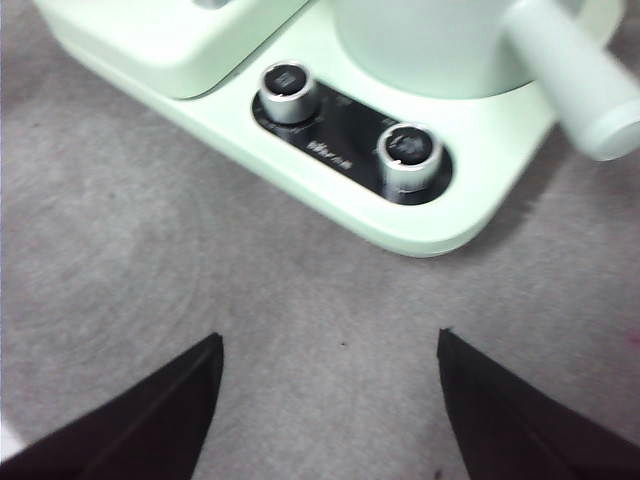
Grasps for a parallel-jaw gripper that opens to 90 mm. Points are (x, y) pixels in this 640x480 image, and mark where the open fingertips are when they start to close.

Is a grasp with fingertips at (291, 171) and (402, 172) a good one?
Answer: No

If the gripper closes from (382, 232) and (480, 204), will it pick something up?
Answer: No

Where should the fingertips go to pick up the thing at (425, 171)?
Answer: [[358, 160], [457, 167]]

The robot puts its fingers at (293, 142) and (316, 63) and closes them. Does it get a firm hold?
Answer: Yes

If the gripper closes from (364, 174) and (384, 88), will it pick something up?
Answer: No

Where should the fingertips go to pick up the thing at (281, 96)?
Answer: [[246, 109], [333, 90]]

